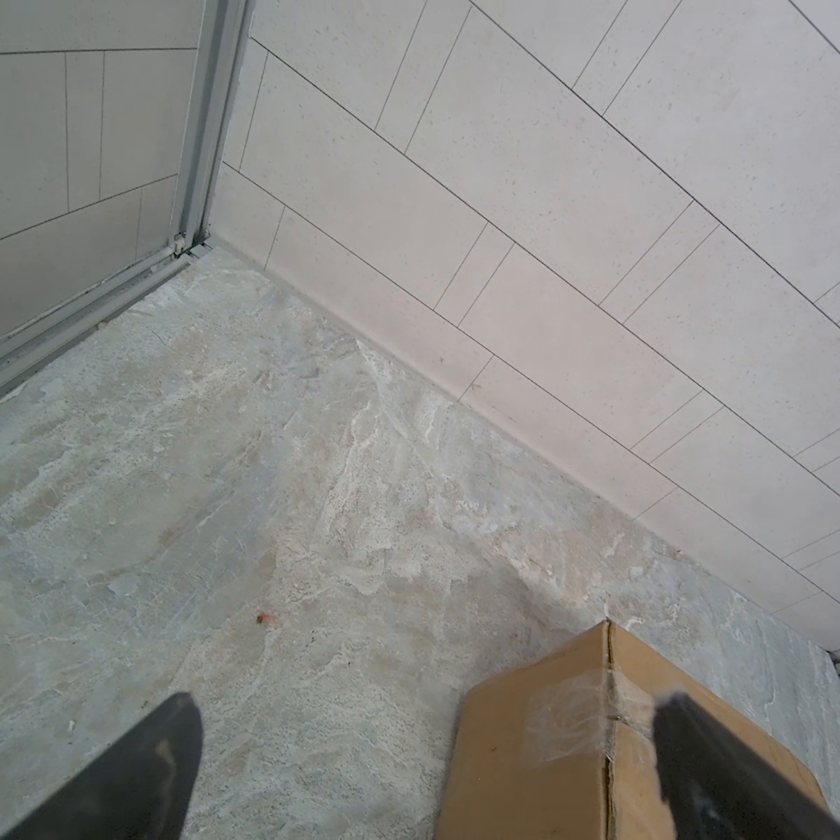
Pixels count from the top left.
Counting only the direction the gripper points, the taped brown cardboard box located at (553, 771) is ahead of the jaw tips by 10 centimetres.
From the hand camera's perspective, the taped brown cardboard box located at (553, 771) is offset from the gripper centerline by 18 centimetres down.
I need to move sideways to line up with the taped brown cardboard box located at (553, 771), and the move is 7 centimetres to the right.
